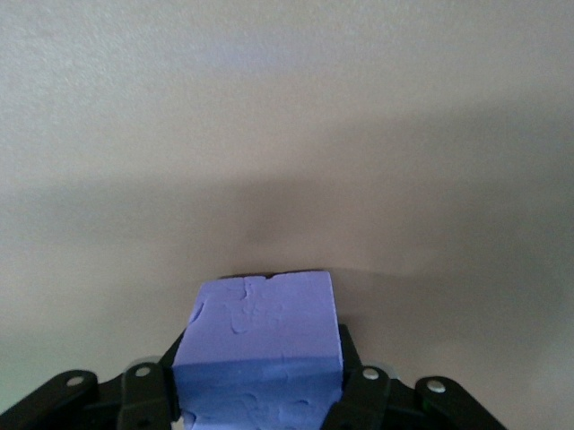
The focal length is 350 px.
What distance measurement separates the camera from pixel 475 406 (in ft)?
0.317

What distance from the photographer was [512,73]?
0.132 meters

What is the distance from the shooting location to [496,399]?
18.7 cm

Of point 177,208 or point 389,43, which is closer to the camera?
point 389,43

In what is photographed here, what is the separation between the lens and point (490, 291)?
164 millimetres

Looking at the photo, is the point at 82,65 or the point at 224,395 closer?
the point at 224,395

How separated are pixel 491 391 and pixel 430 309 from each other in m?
0.065

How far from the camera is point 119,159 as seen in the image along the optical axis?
0.493ft

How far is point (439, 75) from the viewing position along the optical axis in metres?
0.134

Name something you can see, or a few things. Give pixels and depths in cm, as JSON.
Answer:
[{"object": "purple block", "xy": [261, 344], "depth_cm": 12.0}]

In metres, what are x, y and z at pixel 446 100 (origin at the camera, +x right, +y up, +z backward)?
(0.062, 0.047, -0.136)

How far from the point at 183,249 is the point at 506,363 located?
0.570ft

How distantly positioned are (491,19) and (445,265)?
3.97 inches

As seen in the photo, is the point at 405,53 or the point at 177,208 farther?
the point at 177,208

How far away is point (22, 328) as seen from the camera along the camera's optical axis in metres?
0.182

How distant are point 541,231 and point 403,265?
6.2 centimetres

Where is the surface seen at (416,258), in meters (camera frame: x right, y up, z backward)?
(0.058, -0.018, -0.160)

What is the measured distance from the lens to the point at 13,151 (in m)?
0.151
